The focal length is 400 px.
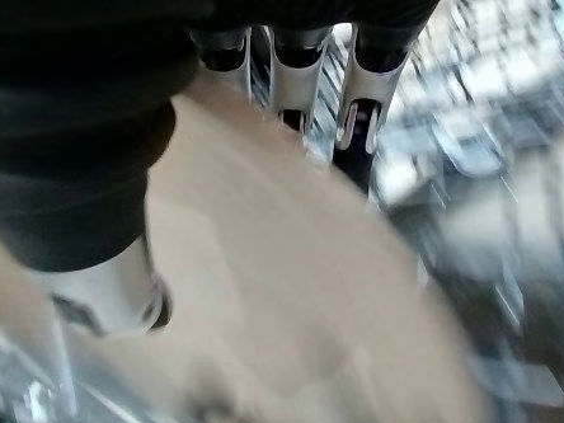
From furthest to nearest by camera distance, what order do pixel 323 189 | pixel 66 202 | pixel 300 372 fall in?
pixel 300 372 > pixel 323 189 > pixel 66 202

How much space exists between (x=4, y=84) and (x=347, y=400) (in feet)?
0.410

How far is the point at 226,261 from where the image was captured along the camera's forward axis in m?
0.120

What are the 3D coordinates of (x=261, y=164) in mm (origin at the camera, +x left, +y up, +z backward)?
(5, 11, -96)

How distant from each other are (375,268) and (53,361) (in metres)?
0.138

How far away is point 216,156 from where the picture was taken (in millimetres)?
98

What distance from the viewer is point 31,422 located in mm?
161

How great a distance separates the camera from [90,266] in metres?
0.073

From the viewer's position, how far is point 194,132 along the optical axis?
0.314 feet

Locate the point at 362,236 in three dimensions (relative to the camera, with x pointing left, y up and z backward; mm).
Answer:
(-19, -6, -99)

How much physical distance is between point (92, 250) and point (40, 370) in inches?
5.64

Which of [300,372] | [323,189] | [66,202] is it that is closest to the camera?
[66,202]

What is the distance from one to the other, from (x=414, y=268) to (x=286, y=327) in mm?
44

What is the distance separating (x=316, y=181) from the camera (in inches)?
3.74

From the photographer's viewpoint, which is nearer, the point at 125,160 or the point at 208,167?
the point at 125,160

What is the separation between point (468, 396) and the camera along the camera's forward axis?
116 mm

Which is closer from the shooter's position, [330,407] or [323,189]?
[323,189]

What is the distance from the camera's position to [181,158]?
0.332 ft

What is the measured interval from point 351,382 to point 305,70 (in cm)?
10.1

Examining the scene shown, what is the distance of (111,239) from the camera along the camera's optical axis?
0.071 meters

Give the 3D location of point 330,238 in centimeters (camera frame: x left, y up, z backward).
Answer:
(-1.2, -0.7, -10.2)

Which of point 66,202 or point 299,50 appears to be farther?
point 299,50
